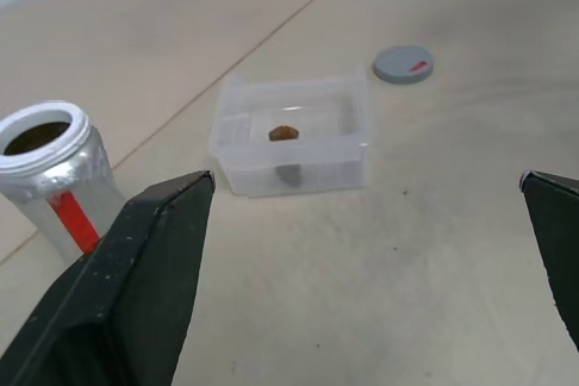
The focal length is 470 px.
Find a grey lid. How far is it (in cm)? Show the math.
Location: (404, 66)
Edge pixels: (372, 64), (433, 64)
Span in pixels = 433 − 372 = 61 px
Physical span ≈ 4.8 cm
Distance = focal length × physical span / span in pixels = 470 × 4.8 / 61 = 37.0 cm
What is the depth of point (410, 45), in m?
0.41
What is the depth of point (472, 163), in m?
0.29
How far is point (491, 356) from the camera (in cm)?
20.6
